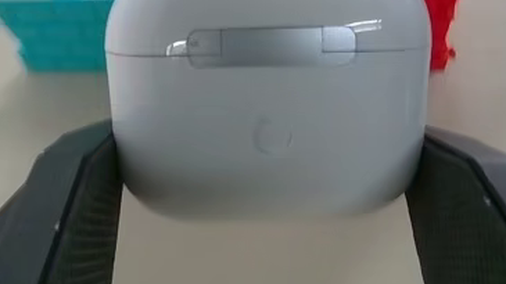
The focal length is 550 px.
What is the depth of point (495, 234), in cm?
6.7
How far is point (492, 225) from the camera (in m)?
0.068
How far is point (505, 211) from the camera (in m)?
0.067
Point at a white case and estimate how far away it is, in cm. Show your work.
Pixel: (269, 89)
Endpoints: (111, 103), (428, 69)
Size in the image = √((428 - 111)² + (103 - 69)²) = 319 px
Real size ≈ 5.1 cm
Distance from the camera = focal length × real size / size in the image = 550 × 5.1 / 319 = 8.8 cm
